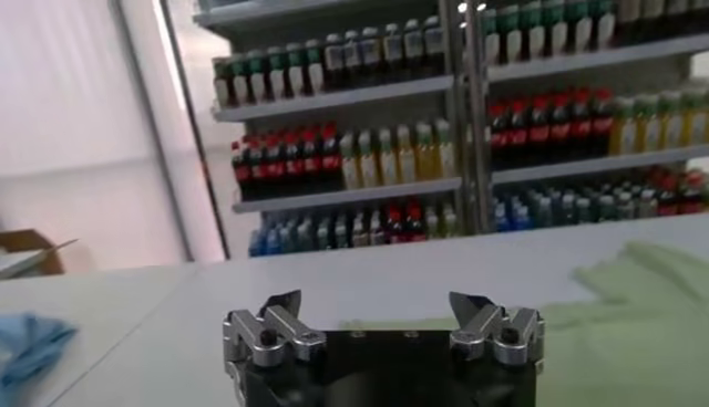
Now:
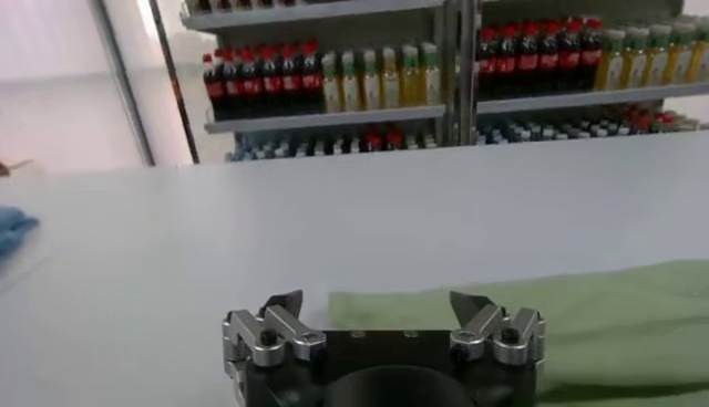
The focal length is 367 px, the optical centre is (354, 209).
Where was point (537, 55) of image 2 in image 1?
[548, 126]
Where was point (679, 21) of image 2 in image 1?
[689, 86]
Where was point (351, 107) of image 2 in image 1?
[370, 184]
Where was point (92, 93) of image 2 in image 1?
[133, 176]
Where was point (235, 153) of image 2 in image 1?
[260, 229]
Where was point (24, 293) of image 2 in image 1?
out of view
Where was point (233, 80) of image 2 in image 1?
[258, 164]
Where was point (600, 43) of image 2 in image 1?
[611, 111]
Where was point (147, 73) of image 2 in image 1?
[182, 156]
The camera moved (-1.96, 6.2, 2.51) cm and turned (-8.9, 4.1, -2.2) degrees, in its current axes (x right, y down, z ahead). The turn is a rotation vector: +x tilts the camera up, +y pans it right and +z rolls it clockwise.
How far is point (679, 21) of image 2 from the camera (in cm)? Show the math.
Same point in image 1: (689, 86)
Lens distortion: small
Without the rotation = (689, 86) rotated by (8.9, -4.1, 2.2) degrees = (668, 42)
Shift in y = 42 - 21 = 21 px
Pixels from centre = 42 - 209 = -167 px
Depth = (focal length * move down - pixels from centre * move ahead) / shift = (367 * 6.2 - (-167) * 2.51) / 21 = (2275.4 - (-419.17)) / 21 = 2694.57 / 21 = 128.3 cm
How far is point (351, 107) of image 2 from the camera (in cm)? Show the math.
Same point in image 1: (370, 184)
Lens distortion: small
Without the rotation = (370, 184) rotated by (8.9, -4.1, 2.2) degrees = (346, 126)
Shift in y = 126 - 107 = 19 px
Pixels from centre = 126 - 209 = -83 px
Depth = (focal length * move down - pixels from centre * move ahead) / shift = (367 * 6.2 - (-83) * 2.51) / 19 = (2275.4 - (-208.33)) / 19 = 2483.73 / 19 = 130.7 cm
